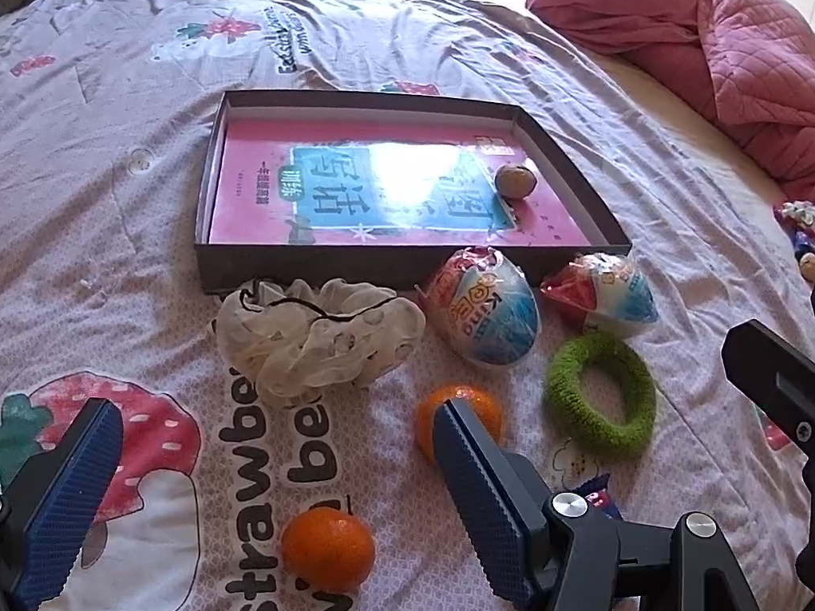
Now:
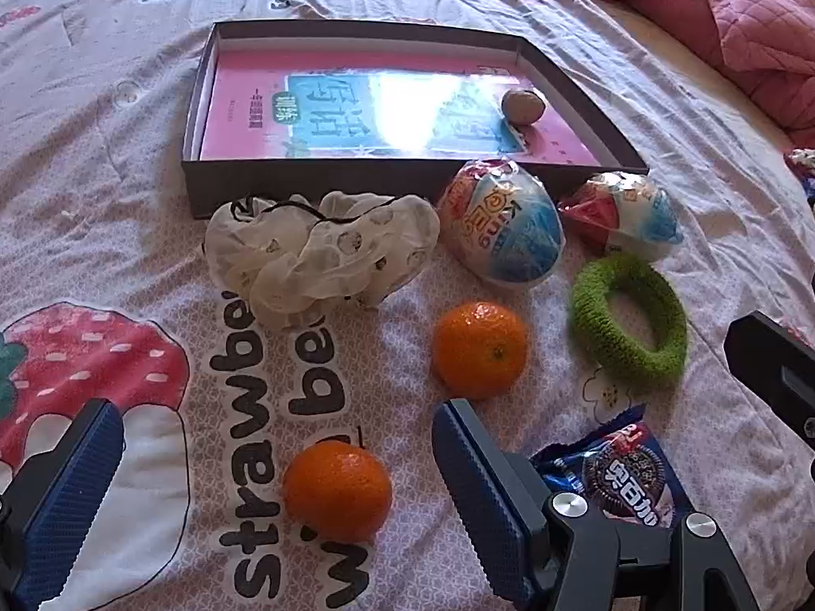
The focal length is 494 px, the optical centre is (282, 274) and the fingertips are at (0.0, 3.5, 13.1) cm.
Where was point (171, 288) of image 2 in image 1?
[183, 363]
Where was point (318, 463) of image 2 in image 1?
[312, 525]
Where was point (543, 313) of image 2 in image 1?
[521, 390]
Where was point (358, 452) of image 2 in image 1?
[347, 518]
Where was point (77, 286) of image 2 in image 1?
[97, 357]
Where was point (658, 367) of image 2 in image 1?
[623, 439]
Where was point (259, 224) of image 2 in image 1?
[266, 316]
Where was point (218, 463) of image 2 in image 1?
[224, 522]
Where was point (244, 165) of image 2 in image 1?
[251, 249]
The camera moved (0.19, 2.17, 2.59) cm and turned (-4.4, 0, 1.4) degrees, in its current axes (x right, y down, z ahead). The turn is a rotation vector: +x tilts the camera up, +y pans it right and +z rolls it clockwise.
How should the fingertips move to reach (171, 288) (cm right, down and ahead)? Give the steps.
In image 1: (183, 363)
Lens distortion: small
With the camera's turn undone = (183, 363) rotated by (4.4, 0, -1.4) degrees = (186, 327)
Parallax in y = 327 - 288 = 39 px
Pixels from centre = 327 - 274 = 53 px
Depth = (focal length × move down - pixels from centre × move ahead) / parallax = (494 × 2.17 - 53 × 2.59) / 39 = (1071.98 - 137.27) / 39 = 934.71 / 39 = 24.0 cm
Right of the camera = (x - centre x) × depth / focal length = (171 - 282) × 24.0 / 494 = -5.4 cm
Down from the camera = (y - centre y) × depth / focal length = (288 - 274) × 24.0 / 494 = 0.7 cm
Offset = (right, down, depth) - fingertips = (-5.4, 0.7, 24.0) - (0.0, 3.5, 13.1) = (-5.4, -2.8, 10.9) cm
Between the fingers? no
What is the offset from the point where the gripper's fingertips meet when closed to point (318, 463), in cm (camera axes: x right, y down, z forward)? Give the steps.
In image 1: (312, 525)
Lens distortion: too large to triangulate
Estimated depth ≈ 15.5 cm
Right of the camera ≈ 1.2 cm
Down from the camera ≈ 6.3 cm
Offset = (right, down, depth) - fingertips = (1.2, 6.3, 15.5) - (0.0, 3.5, 13.1) = (1.2, 2.8, 2.4) cm
Between the fingers? no
